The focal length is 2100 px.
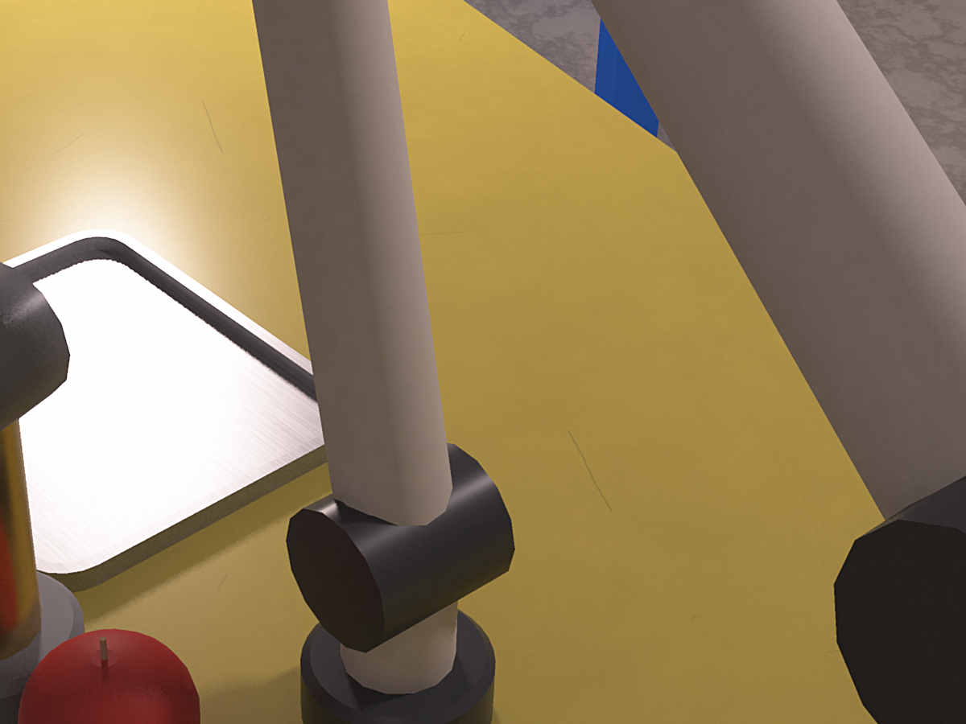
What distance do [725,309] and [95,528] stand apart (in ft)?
1.200

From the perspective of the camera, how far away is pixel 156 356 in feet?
3.509

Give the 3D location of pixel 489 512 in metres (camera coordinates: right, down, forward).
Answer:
(0.002, 0.058, 0.812)

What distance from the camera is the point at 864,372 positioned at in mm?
414

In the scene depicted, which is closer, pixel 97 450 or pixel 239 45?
pixel 97 450

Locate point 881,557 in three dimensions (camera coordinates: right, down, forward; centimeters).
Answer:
(7.5, 3.7, 39.5)

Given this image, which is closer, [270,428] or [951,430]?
[951,430]

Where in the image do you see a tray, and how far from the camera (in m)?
[153, 410], 1.033 m

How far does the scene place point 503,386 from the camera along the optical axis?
1.066m

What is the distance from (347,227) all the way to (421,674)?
0.199 m

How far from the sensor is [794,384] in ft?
3.533

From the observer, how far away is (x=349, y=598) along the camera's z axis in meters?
0.801

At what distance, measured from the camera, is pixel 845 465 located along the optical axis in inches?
40.34

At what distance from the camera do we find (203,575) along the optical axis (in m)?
0.943

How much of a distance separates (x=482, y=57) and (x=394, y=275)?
621mm

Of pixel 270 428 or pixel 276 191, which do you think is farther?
pixel 276 191

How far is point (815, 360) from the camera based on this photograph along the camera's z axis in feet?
1.394

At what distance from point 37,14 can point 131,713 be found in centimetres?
69.8
